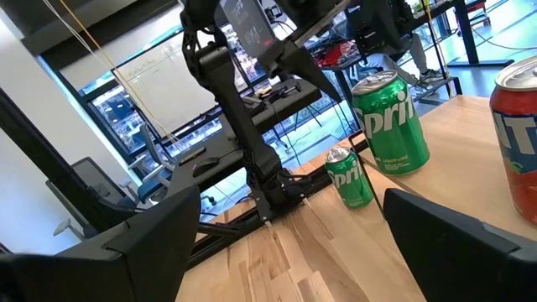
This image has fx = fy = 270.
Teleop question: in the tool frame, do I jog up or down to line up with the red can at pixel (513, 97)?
Up.

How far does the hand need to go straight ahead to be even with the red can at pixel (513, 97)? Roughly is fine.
Around 8 centimeters.

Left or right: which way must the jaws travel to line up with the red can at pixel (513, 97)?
Right.

